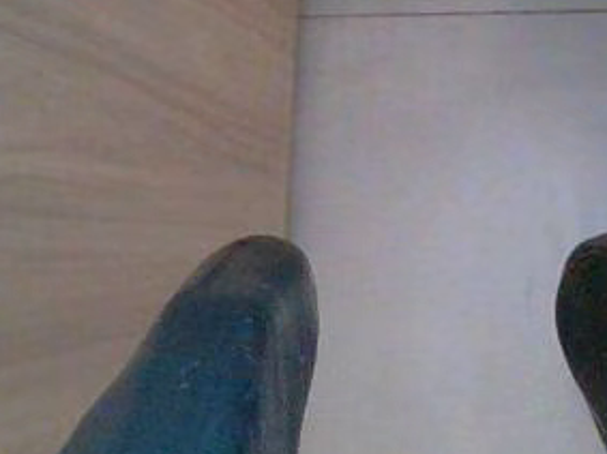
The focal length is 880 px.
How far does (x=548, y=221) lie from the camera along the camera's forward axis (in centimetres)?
65.9

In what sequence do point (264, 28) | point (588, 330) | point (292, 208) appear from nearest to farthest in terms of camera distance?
point (588, 330), point (264, 28), point (292, 208)

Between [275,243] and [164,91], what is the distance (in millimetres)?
419

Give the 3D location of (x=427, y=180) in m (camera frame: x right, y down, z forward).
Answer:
(0.098, -0.036, 0.686)

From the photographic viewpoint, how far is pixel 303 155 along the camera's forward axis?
0.71 meters

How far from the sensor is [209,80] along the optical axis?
0.55 meters

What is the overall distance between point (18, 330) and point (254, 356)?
1.111ft

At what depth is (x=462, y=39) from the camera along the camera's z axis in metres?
0.68

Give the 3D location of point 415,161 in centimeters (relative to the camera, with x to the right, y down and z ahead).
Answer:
(8.8, -5.2, 68.9)

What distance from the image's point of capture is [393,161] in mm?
694

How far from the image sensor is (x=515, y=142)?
0.67 metres

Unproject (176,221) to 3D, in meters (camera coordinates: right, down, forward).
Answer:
(-0.073, -0.003, 0.519)

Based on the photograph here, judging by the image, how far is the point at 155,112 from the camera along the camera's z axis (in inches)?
19.28

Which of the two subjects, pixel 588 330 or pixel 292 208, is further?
pixel 292 208

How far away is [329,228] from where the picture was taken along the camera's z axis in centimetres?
70.7

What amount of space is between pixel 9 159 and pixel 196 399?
33.3 centimetres

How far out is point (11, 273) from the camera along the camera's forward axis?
0.38 meters

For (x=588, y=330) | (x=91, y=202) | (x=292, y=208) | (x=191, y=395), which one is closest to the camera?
(x=191, y=395)

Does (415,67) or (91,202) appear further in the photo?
(415,67)

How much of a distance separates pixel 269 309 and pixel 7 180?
32.4cm

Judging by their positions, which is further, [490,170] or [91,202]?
[490,170]

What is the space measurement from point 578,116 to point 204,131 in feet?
0.96

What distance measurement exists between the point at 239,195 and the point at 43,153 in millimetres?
223
